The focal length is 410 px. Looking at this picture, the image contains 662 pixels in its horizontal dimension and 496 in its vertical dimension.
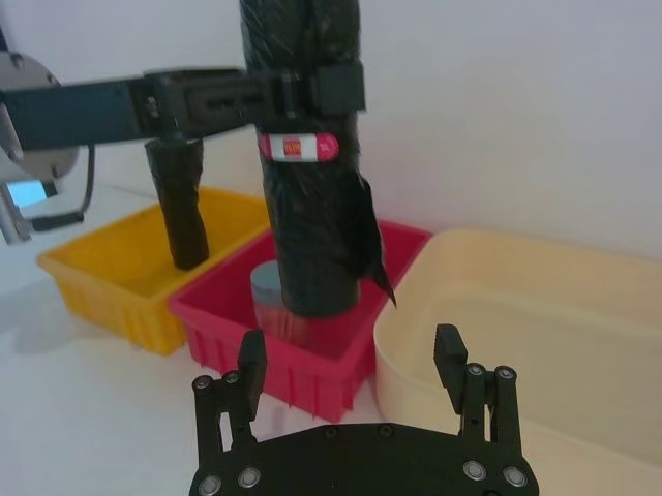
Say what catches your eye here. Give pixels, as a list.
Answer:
- red-and-white label band (298,145)

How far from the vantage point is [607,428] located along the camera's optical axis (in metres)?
0.324

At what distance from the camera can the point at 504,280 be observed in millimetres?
467

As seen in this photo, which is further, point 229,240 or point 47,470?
point 229,240

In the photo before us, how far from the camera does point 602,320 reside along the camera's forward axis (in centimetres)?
43.1

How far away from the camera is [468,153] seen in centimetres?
46.4

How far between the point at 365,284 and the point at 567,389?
0.760ft

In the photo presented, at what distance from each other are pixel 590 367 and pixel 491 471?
35.4 centimetres

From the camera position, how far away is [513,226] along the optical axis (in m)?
0.475

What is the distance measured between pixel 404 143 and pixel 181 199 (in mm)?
274

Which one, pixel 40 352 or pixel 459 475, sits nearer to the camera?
pixel 459 475

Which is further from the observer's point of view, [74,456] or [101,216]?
[101,216]

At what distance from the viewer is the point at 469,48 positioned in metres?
0.418

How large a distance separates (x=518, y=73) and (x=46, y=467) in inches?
21.05

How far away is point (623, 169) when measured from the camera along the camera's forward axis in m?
0.403

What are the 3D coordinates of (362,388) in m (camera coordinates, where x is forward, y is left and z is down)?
(0.361, -0.028, 0.125)

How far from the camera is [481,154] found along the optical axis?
0.457 metres

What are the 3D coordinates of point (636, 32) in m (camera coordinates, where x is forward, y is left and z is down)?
(0.356, -0.268, -0.189)
